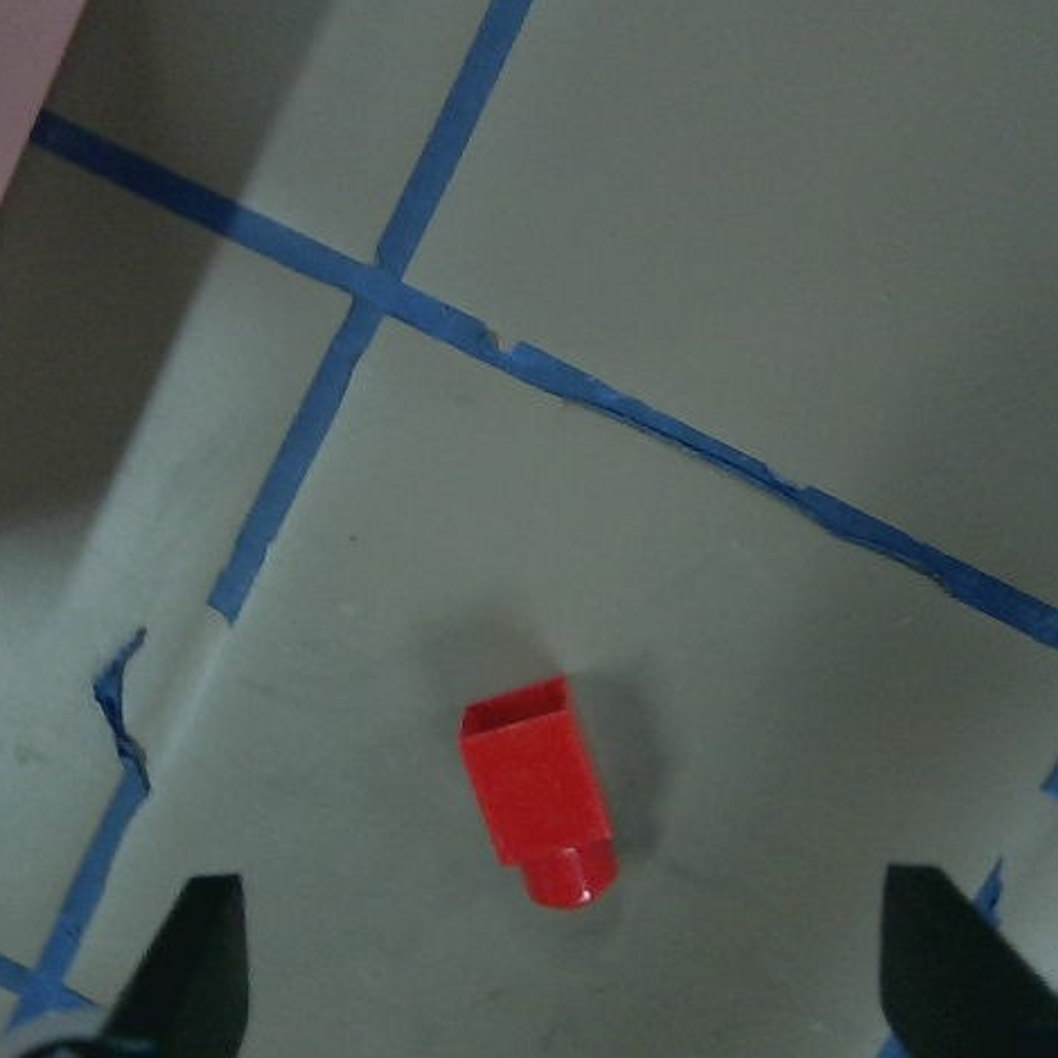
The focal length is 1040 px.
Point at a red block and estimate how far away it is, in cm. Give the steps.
Position in the image: (524, 747)
Edge pixels: (507, 695), (574, 906)
Span in the image = sqrt((574 - 507)**2 + (906 - 695)**2) = 221 px
Actual span ~ 5.9 cm
Depth = focal length * actual span / span in the image = 1040 * 5.9 / 221 = 27.8 cm
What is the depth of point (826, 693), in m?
0.296
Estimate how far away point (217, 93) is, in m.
0.282
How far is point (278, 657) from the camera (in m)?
0.303
